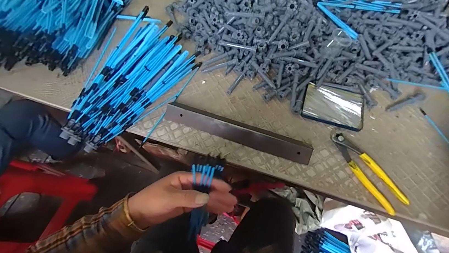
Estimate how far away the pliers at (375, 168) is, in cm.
40.9
